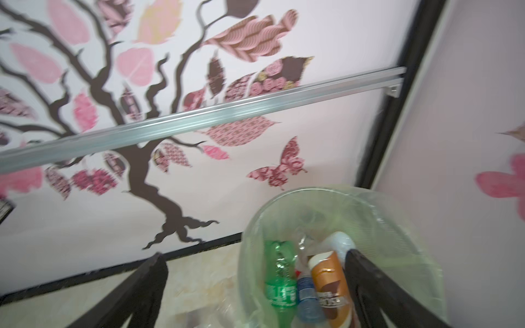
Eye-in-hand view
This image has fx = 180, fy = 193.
Should the gripper move down or up in the image to stay away from the green bottle at (279, 281)?
Answer:
Up
Is the brown-labelled bottle at (329, 286) past the 20 cm mark from the gripper's fingertips when measured in a straight line?
Answer:
Yes
Would moving right or moving left take the gripper toward the green bottle at (279, 281)?
Answer:
Right
